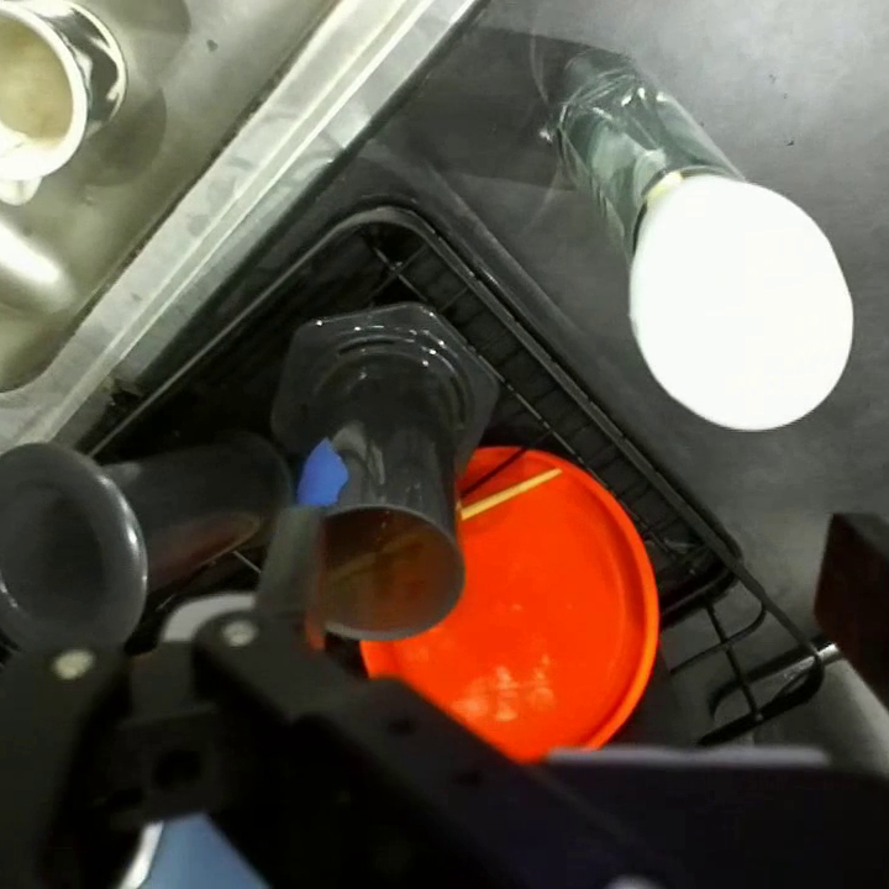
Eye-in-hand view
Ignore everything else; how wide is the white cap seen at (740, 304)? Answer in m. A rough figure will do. 0.06 metres
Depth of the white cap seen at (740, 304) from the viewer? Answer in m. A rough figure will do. 0.22 metres
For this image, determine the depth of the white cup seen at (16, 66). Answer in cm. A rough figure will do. 49 centimetres
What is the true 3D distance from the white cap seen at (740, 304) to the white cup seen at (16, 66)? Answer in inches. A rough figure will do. 17 inches
